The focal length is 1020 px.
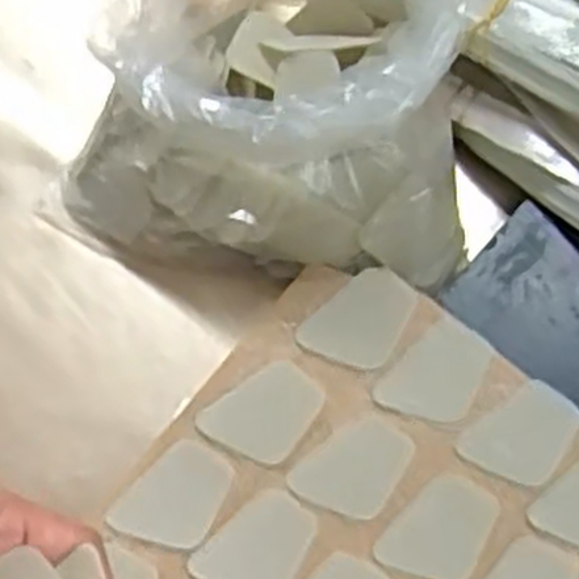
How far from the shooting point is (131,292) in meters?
0.483

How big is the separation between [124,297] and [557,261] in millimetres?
200

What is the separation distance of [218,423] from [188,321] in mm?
56

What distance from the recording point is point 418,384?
436 millimetres

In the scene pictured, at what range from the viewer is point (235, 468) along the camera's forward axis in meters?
0.437

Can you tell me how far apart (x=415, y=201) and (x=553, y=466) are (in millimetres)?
125

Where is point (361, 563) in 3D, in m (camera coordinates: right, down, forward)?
(0.030, 0.112, 0.423)

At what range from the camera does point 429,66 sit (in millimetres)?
377

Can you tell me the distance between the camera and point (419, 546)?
1.387 feet

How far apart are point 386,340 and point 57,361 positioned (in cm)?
15.4

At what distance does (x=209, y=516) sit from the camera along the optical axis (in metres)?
0.433

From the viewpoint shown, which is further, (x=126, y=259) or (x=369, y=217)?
(x=126, y=259)

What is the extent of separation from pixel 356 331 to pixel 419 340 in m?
0.028

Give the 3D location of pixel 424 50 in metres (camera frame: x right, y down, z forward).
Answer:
(0.051, -0.091, 0.379)

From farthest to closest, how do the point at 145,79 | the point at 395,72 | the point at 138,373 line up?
the point at 138,373
the point at 145,79
the point at 395,72

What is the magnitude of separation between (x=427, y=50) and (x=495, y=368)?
14.1 cm

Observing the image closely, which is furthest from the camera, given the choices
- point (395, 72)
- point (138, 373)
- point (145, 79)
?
point (138, 373)

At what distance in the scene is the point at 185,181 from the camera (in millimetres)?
426

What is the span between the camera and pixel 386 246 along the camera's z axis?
44.2 centimetres

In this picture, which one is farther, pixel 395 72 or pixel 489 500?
pixel 489 500

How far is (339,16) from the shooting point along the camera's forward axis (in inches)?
18.03

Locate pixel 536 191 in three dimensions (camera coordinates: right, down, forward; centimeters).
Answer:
(11.1, -4.4, 44.7)

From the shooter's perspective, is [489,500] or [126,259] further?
[126,259]
